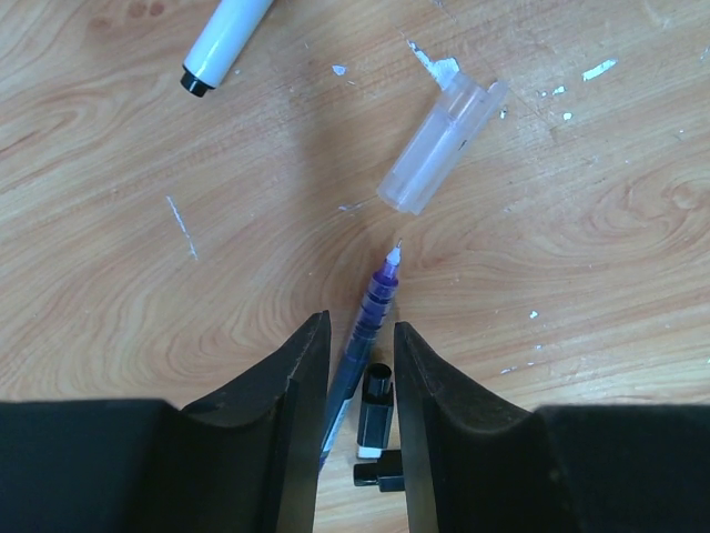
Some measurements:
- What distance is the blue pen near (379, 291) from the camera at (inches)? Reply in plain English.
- Seen from the camera, the blue pen near (379, 291) lies at a depth of 5.6 in.
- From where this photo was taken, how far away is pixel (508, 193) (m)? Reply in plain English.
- Pixel (508, 193) sits 0.133 m from the camera.
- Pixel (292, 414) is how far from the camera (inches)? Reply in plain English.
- Pixel (292, 414) appears at a camera distance of 3.1 in.
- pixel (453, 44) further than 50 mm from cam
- Yes.
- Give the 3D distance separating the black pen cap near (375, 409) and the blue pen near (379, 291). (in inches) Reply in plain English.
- The blue pen near (379, 291) lies at a distance from the black pen cap near (375, 409) of about 1.9 in.
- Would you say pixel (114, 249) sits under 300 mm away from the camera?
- Yes.
